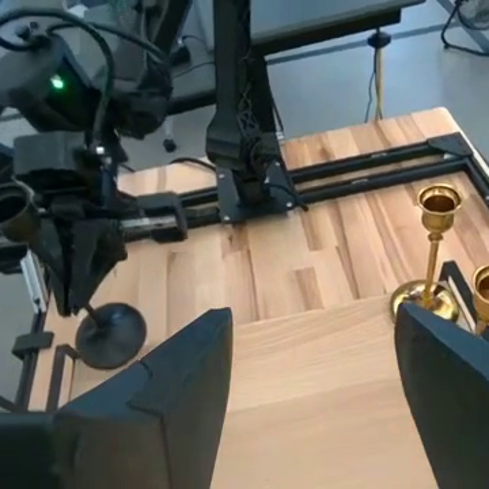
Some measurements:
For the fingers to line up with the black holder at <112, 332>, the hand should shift 6.7 inches to the left.
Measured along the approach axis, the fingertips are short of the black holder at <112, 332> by 10.6 inches.
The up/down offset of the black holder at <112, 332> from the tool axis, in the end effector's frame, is 6.7 inches down.
